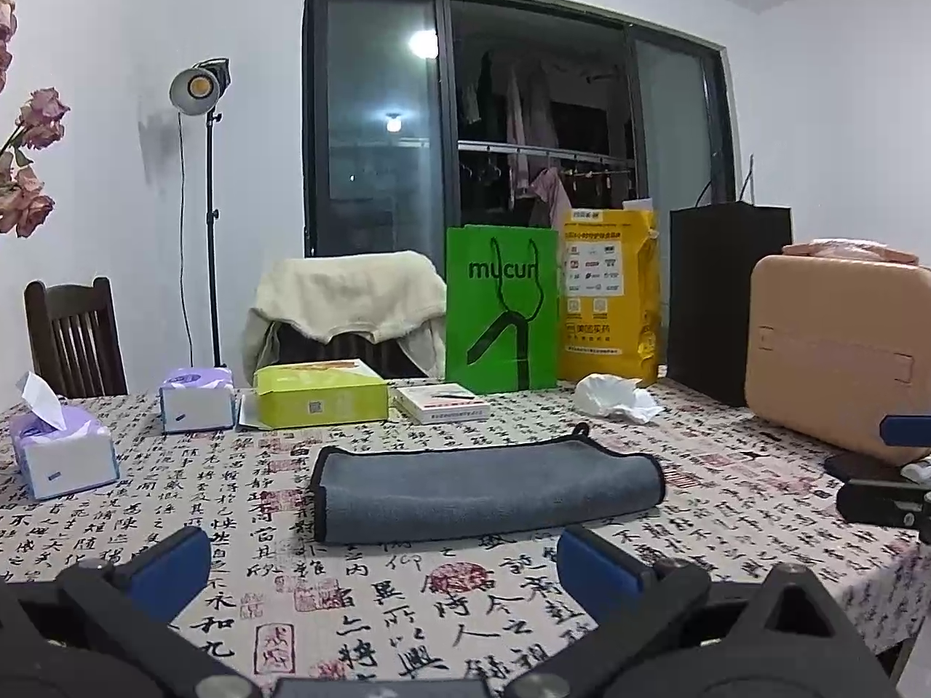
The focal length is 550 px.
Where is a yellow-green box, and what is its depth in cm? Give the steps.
Position in the image: (308, 393)
Opposite edges: (257, 398), (387, 388)
Size in pixels = √((387 - 257)² + (398 - 388)²) = 130 px
Real size ≈ 17.3 cm
Distance from the camera = focal length · real size / size in pixels = 550 · 17.3 / 130 = 73.2 cm
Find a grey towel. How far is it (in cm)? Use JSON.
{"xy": [511, 488], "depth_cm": 42.7}
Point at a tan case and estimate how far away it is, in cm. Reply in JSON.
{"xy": [851, 343], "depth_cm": 46.5}
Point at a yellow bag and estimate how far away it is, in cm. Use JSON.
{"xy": [608, 248], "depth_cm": 84.1}
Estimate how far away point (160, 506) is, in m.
0.465
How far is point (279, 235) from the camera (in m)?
2.126
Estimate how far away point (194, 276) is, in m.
1.946
